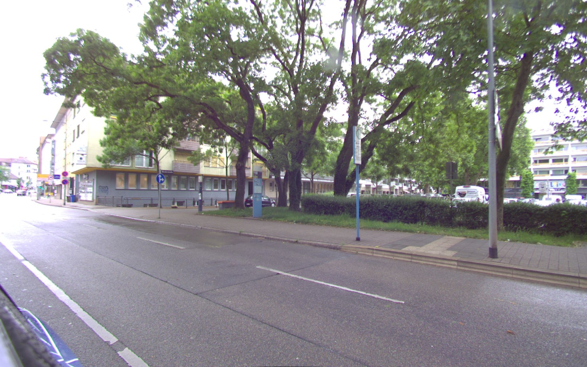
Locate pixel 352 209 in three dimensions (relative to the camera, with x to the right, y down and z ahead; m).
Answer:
(3.25, 1.31, 15.48)

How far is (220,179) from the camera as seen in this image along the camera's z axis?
4454 cm

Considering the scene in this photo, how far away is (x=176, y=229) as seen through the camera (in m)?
13.4

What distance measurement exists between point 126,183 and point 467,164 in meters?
51.7

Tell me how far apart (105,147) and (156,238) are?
65.2ft

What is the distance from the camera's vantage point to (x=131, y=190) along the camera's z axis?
34.8m

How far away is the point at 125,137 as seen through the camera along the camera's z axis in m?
23.6

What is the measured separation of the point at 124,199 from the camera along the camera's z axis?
34.2m

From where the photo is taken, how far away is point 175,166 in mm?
37203

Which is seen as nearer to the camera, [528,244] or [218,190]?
[528,244]

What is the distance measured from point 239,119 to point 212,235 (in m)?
13.3

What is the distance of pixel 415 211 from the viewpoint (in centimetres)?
1352

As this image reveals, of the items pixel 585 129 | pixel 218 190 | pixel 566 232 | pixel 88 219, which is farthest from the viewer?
pixel 218 190

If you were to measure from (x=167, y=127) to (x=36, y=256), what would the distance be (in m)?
18.9

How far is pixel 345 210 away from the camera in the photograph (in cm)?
1563

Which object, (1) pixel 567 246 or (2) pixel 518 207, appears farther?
(2) pixel 518 207

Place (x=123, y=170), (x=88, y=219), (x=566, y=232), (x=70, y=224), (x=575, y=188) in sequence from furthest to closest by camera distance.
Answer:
(x=575, y=188)
(x=123, y=170)
(x=88, y=219)
(x=70, y=224)
(x=566, y=232)

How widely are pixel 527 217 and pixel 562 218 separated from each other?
95 centimetres

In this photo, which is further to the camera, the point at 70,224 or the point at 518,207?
the point at 70,224

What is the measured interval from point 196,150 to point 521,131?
1910 inches

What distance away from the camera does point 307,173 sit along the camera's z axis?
1930 inches

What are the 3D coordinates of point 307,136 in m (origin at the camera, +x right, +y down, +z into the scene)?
(1.09, -2.61, 17.86)

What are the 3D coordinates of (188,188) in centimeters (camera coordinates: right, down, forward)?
(-1330, 73, 4044)
